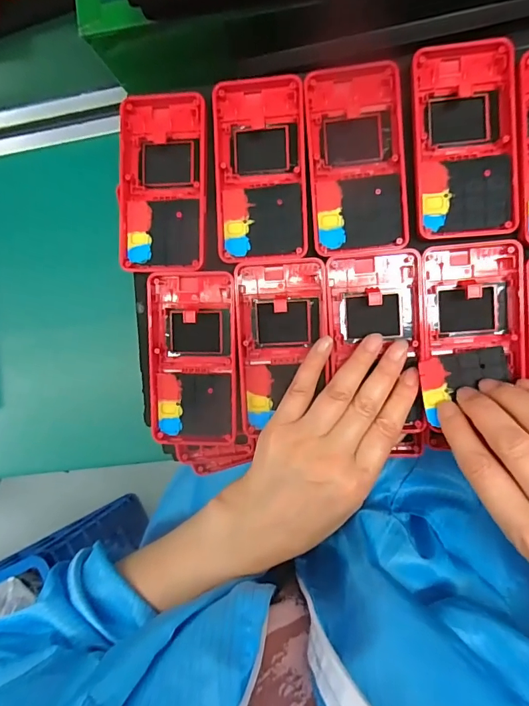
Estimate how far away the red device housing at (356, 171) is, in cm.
28.7
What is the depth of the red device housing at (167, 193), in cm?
30.5
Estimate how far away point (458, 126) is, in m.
0.272
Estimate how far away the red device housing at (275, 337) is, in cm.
29.6
